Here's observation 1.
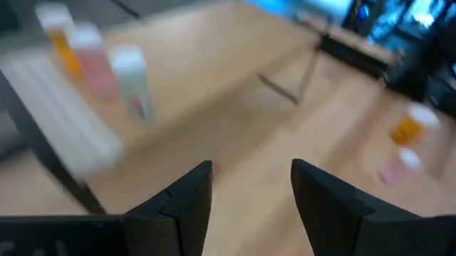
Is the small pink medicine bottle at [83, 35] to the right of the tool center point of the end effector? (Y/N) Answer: N
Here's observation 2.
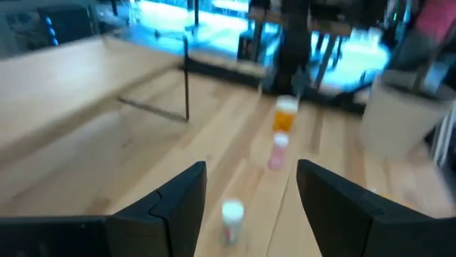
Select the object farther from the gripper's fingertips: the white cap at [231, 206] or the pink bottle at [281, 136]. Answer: pink bottle
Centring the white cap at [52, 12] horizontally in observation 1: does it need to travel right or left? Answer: right
